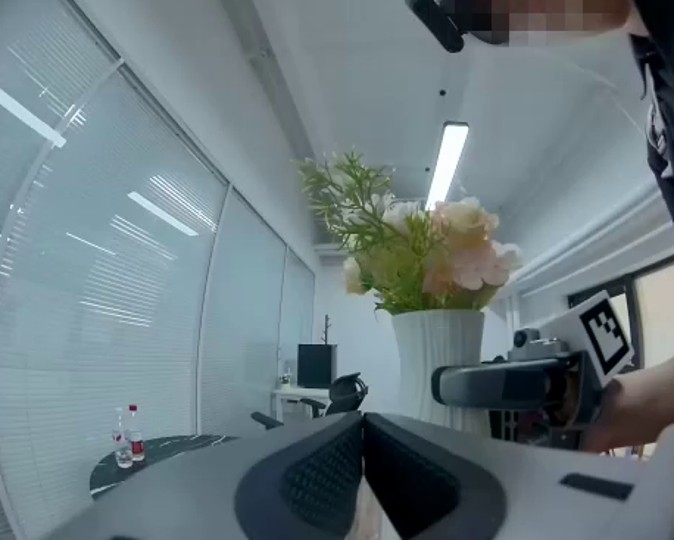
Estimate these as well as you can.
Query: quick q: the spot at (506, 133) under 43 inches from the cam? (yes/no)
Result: no
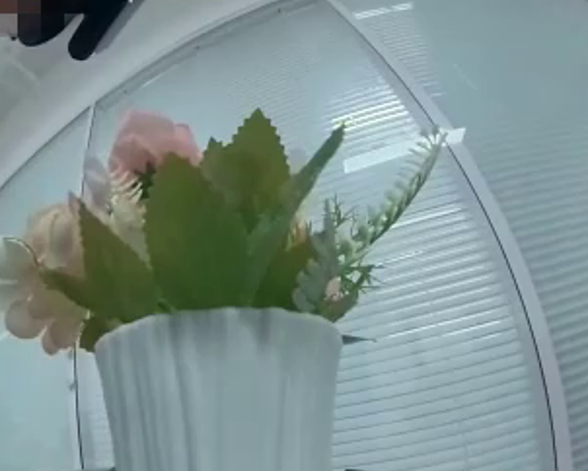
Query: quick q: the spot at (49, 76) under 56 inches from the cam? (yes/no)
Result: no
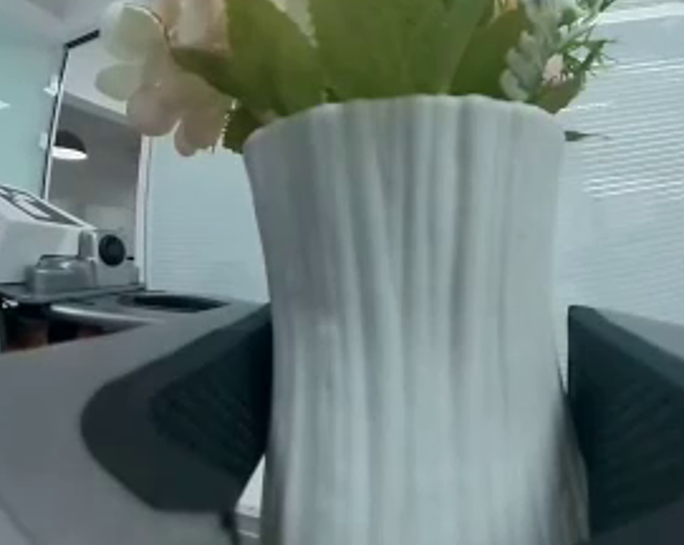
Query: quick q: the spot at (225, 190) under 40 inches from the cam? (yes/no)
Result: no
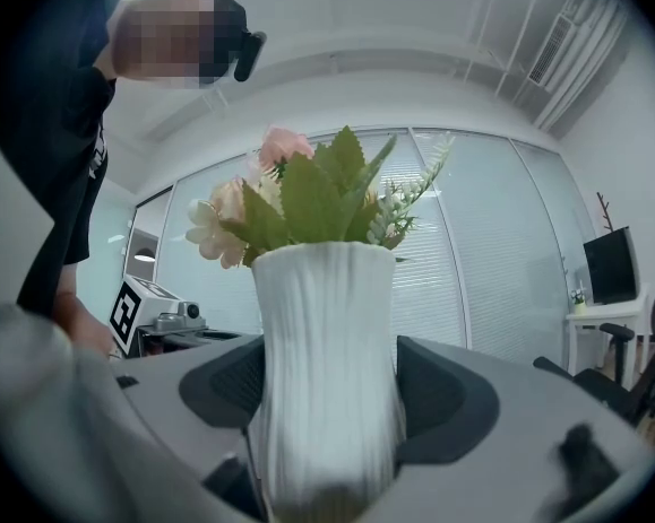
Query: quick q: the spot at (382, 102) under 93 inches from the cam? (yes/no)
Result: yes
